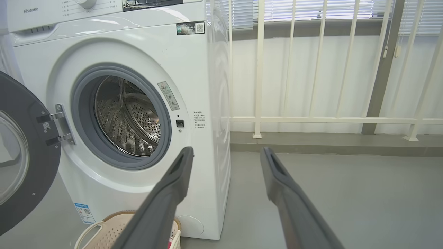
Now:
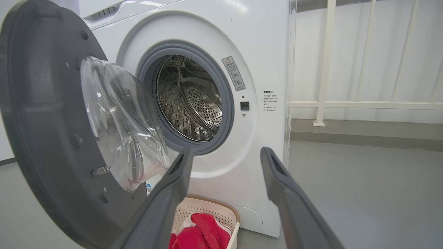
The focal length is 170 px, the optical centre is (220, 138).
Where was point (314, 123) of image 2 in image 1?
[253, 136]
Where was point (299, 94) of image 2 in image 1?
[240, 111]
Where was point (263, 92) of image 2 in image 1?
[193, 113]
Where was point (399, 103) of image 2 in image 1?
[315, 118]
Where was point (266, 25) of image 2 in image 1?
[191, 59]
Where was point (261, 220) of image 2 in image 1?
[202, 226]
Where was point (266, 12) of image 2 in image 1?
[190, 50]
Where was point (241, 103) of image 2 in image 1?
[177, 121]
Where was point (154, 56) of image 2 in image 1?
[90, 76]
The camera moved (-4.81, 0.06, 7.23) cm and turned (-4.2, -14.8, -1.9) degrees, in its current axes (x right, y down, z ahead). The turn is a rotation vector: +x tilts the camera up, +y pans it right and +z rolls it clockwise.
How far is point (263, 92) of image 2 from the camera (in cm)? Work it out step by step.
Same point in image 1: (193, 113)
Lens distortion: small
With the camera's turn undone = (193, 113) rotated by (4.2, 14.8, 1.9) degrees = (238, 100)
Parallax in x = 238 − 263 = -25 px
Pixels from centre = 238 − 220 = 18 px
Depth = (focal length × move right − pixels from centre × move ahead) ÷ parallax = (170 × (-4.81) − 18 × 7.23) ÷ (-25) = (-817.7 − 130.14) ÷ (-25) = -947.84 ÷ (-25) = 37.9 cm
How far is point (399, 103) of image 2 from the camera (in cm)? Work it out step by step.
Same point in image 1: (315, 118)
Lens distortion: too large to triangulate
Depth by eye ≈ 100.5 cm
